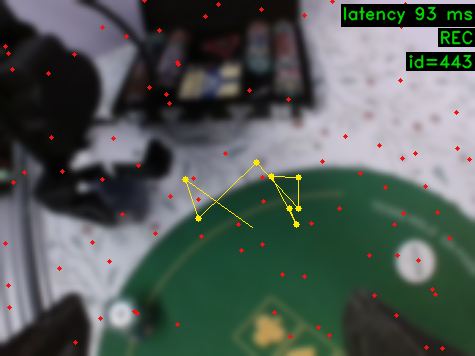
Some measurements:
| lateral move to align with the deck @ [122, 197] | left by 0.102 metres |
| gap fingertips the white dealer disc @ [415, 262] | 0.276 metres |
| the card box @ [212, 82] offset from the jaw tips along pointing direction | 0.384 metres |
